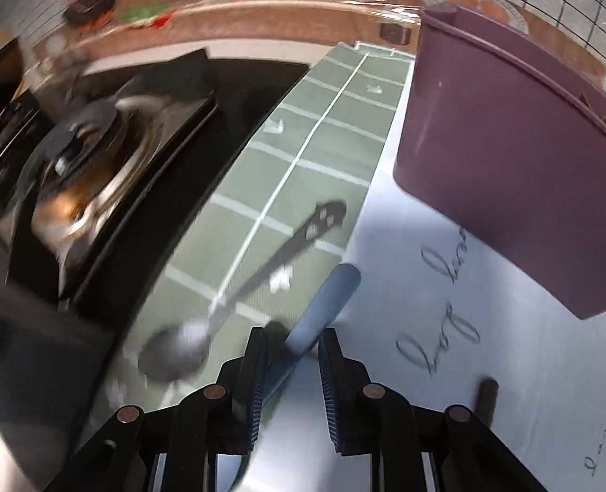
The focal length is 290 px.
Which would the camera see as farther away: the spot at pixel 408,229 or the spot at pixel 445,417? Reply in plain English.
The spot at pixel 408,229 sits farther back.

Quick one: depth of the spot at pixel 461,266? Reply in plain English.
Around 0.144 metres.

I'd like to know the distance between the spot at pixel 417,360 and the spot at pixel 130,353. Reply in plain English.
I get 0.144 metres.

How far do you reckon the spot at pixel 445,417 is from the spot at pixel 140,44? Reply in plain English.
Just about 0.571 metres.

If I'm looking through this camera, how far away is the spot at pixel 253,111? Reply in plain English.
Estimated at 0.204 metres.

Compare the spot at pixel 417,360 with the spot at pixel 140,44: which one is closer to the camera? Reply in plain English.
The spot at pixel 417,360 is closer.

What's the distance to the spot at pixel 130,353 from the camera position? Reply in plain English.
About 0.120 metres.

